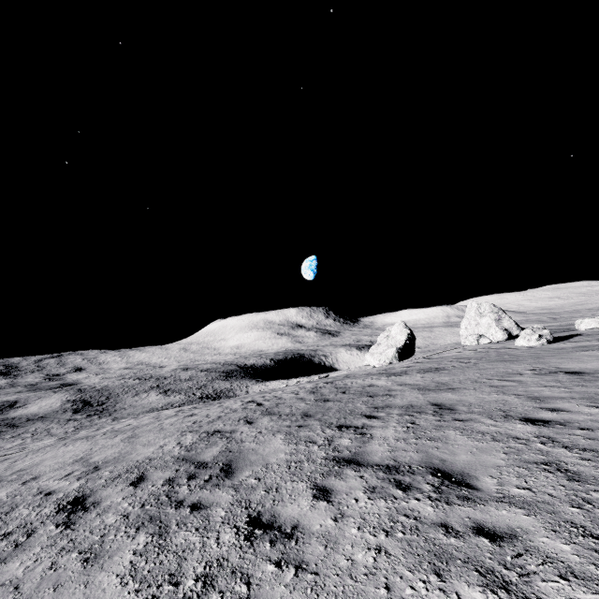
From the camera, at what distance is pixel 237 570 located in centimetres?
331

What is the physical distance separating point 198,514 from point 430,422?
5.31 meters

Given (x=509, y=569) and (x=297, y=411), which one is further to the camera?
(x=297, y=411)

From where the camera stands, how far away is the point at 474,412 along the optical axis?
7445 mm

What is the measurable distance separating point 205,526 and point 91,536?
5.84ft

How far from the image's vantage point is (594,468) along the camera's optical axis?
13.5 feet

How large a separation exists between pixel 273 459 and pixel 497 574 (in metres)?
4.45

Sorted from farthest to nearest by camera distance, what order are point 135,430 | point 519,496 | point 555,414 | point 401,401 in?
point 135,430 → point 401,401 → point 555,414 → point 519,496

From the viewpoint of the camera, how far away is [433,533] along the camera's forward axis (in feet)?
11.1

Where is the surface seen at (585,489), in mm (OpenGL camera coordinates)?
(3519, -2344, -3686)

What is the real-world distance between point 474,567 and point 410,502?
123 cm

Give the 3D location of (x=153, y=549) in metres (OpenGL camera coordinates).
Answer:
(-1.91, -3.26, -3.90)

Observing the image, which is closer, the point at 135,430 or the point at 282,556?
the point at 282,556

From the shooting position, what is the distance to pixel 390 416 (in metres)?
8.22

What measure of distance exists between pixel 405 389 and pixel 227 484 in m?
8.36

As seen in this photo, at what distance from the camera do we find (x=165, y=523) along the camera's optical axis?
4469 mm

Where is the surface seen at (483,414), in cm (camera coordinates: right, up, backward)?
(442, -275, -719)

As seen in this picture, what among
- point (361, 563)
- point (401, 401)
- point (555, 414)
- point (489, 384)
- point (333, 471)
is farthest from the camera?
point (489, 384)

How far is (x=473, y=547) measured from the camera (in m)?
3.09

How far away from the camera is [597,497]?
11.5 feet

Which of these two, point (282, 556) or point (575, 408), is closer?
point (282, 556)

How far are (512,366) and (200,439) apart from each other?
13.0 m

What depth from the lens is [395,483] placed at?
15.1 ft
